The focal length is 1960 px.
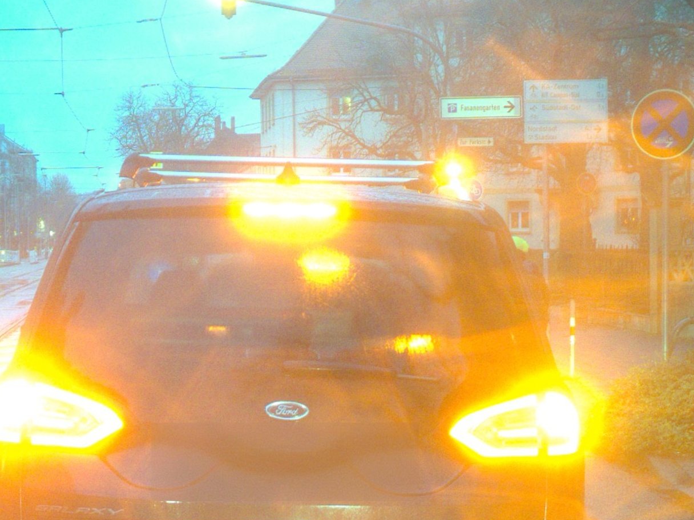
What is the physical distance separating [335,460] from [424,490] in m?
0.25

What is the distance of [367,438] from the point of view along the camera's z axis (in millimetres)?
5177

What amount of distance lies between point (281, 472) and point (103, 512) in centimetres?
49

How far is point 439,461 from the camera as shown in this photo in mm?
5151

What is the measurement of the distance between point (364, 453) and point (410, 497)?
0.55 feet

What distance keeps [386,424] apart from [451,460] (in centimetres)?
20

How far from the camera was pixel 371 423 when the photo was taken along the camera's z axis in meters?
5.22

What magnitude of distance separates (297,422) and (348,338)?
26 cm

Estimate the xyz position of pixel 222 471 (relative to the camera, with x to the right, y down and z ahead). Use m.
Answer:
(-0.33, 0.56, 5.15)

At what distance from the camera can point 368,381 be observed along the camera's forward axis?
5.19m

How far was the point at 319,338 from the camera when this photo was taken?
17.1 feet

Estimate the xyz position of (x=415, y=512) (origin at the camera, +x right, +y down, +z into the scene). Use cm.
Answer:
(18, 67, 522)

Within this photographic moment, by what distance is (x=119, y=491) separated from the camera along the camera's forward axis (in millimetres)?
5130

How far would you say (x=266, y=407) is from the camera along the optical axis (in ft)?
17.0

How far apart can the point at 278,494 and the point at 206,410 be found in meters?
0.29

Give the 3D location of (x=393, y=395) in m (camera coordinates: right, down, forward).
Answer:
(0.12, 0.36, 5.14)

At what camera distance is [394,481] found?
16.8ft

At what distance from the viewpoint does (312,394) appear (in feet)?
17.1
